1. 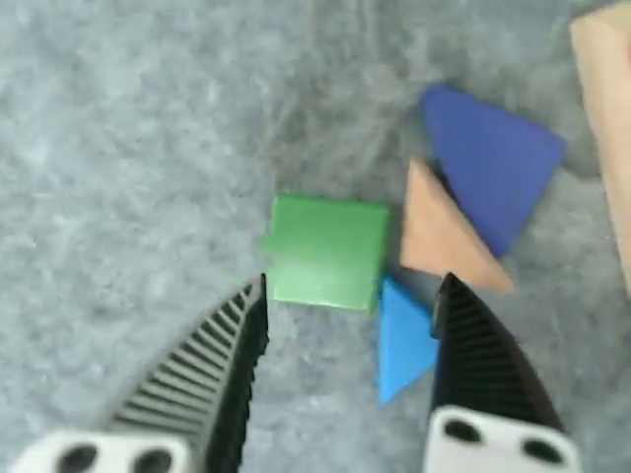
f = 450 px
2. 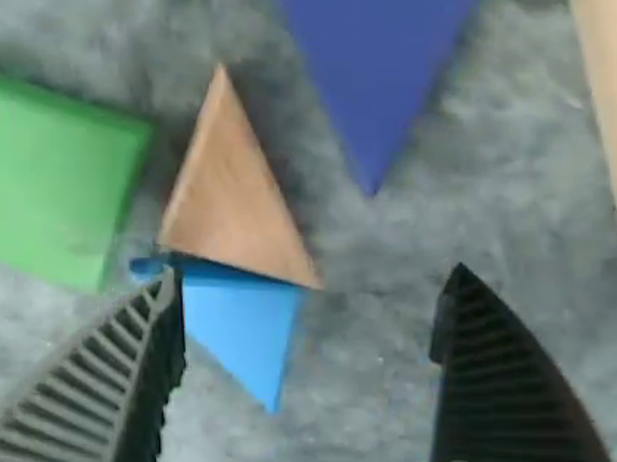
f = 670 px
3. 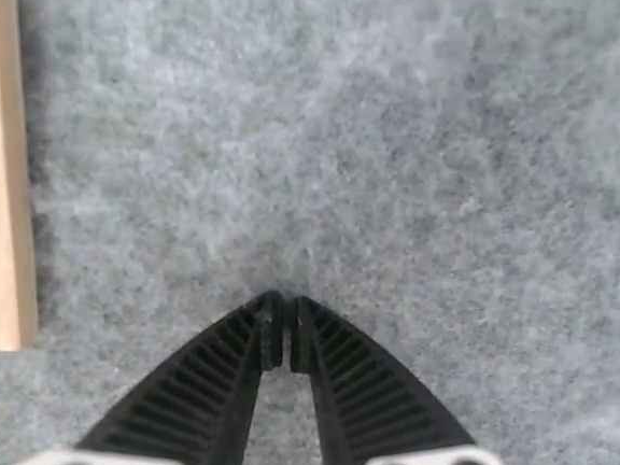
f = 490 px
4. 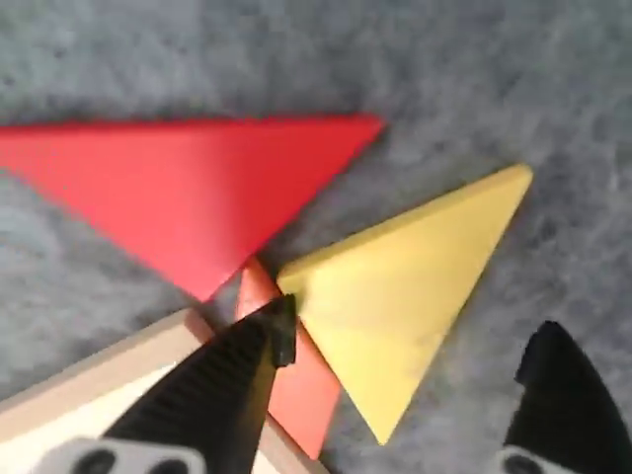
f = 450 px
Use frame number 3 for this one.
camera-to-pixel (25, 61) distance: 10.2 cm.
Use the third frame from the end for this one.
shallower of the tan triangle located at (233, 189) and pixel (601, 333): The tan triangle located at (233, 189).
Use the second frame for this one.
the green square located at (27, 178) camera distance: 10.5 cm.
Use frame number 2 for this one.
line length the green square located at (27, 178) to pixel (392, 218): 6.5 cm.
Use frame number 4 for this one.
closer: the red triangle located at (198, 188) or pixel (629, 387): The red triangle located at (198, 188).
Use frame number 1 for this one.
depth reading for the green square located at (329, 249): 12.7 cm.
